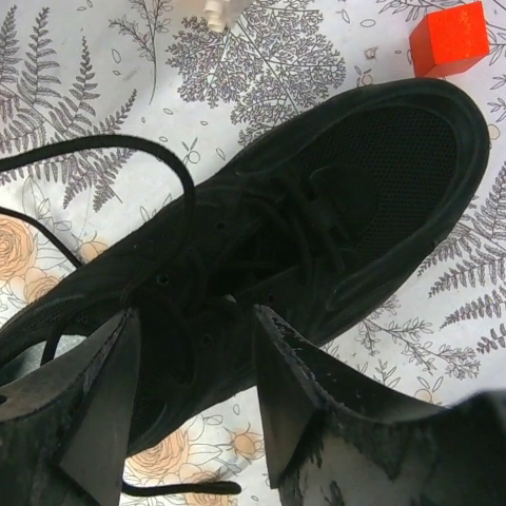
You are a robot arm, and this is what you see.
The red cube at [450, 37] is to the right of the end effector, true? Yes
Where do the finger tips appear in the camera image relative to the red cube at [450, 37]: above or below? Below
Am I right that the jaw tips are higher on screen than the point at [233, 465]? Yes
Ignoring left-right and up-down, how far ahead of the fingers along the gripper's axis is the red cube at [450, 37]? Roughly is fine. 13 centimeters
